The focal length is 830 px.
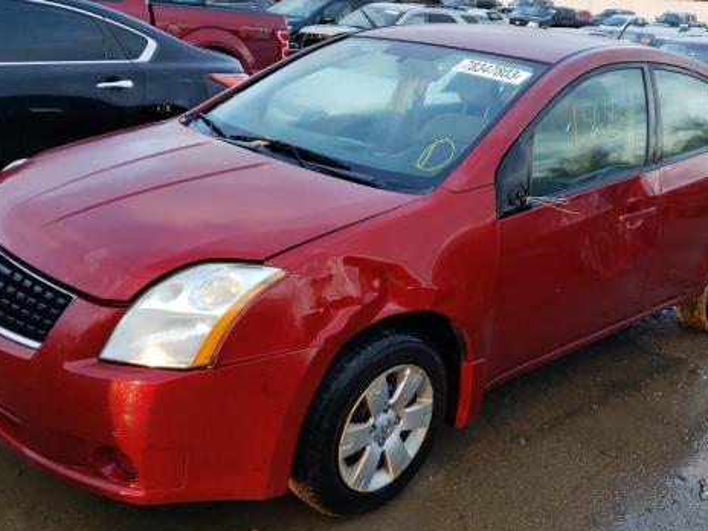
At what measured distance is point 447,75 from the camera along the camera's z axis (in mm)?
3500

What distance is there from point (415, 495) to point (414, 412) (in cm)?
38

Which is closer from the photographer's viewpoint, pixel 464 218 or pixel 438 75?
pixel 464 218

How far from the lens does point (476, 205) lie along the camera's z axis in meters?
2.97

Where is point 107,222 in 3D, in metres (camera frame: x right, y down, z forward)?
(-0.77, -0.14, 2.64)

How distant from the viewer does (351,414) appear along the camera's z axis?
8.91 ft

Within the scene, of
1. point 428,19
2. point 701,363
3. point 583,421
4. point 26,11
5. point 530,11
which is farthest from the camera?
point 530,11

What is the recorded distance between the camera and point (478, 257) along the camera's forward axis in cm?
297

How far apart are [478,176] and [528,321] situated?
687 millimetres

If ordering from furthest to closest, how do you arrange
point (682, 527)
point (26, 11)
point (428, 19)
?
point (428, 19)
point (26, 11)
point (682, 527)

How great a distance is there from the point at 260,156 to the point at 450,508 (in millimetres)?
1523

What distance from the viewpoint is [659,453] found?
357cm

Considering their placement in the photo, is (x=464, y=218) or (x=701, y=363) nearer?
(x=464, y=218)

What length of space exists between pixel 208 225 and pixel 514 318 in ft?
4.28

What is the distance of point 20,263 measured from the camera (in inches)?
103

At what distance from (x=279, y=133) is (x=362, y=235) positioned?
1.02 m

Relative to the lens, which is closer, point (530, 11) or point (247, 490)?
point (247, 490)

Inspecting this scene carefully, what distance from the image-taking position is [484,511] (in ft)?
10.0

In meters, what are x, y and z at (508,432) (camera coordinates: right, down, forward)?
(0.69, 0.74, 3.63)

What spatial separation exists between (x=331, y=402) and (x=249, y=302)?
0.45 meters

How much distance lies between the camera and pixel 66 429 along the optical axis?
7.96 feet

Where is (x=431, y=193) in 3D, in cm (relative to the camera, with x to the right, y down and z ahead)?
(27, -26, 291)

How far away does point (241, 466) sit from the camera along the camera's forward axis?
2.51 meters
